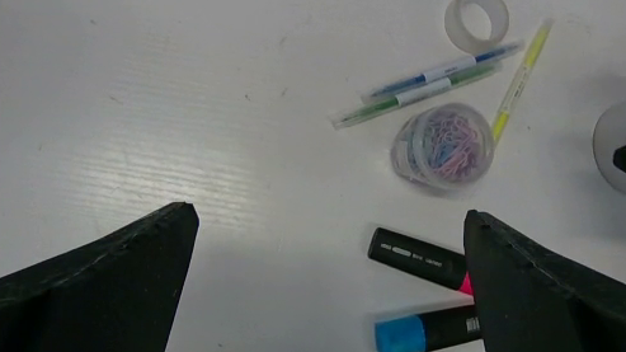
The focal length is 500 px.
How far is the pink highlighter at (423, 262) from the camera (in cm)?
35.7
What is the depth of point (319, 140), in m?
0.373
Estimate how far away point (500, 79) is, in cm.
41.6
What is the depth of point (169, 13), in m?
0.359
